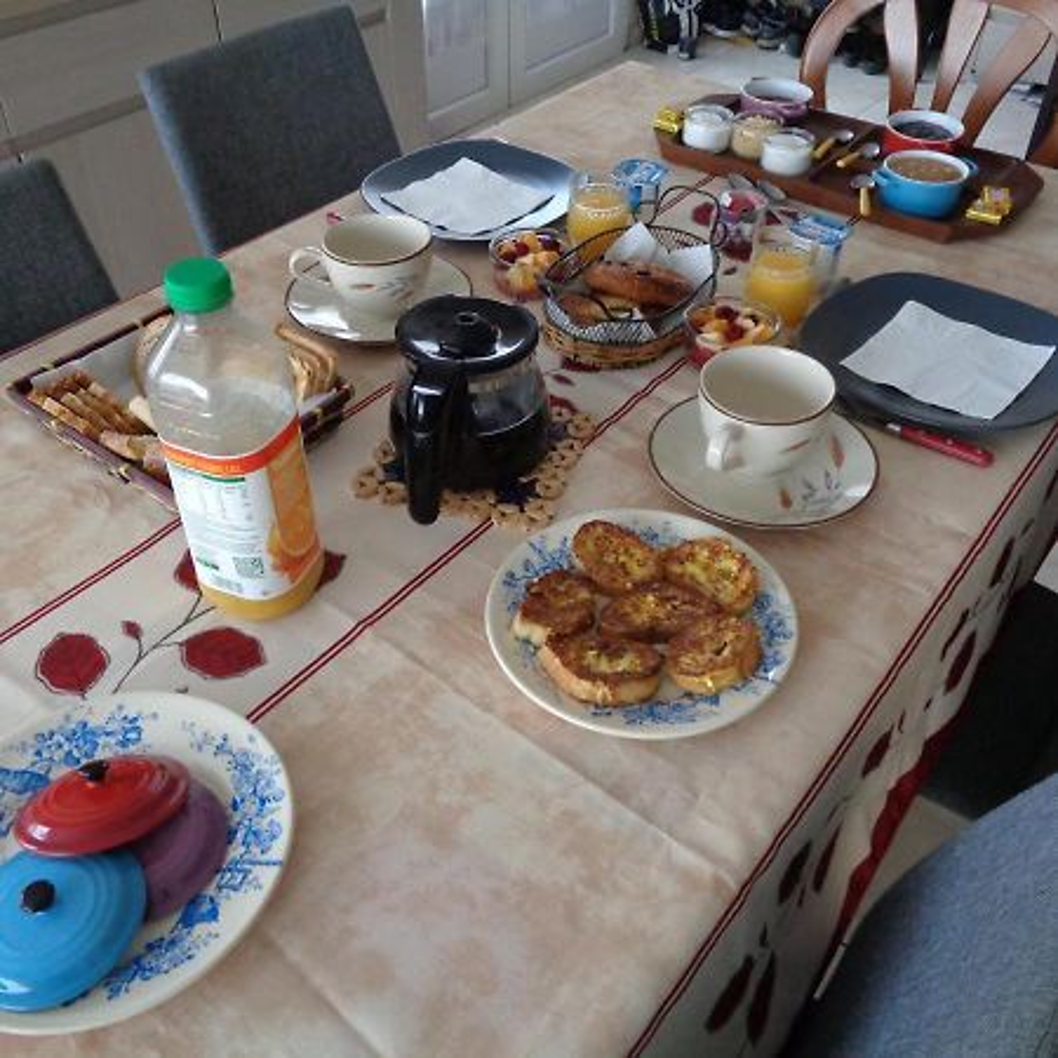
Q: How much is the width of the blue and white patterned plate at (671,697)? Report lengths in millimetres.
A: 218 mm
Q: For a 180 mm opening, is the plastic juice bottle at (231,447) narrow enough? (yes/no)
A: Yes
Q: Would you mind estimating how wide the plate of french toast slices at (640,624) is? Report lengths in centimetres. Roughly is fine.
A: 22 cm
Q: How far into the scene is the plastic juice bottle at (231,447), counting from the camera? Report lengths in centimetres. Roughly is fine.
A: 110 cm
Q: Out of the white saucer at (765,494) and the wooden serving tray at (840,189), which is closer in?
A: The white saucer
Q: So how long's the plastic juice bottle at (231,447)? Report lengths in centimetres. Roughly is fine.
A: 25 cm
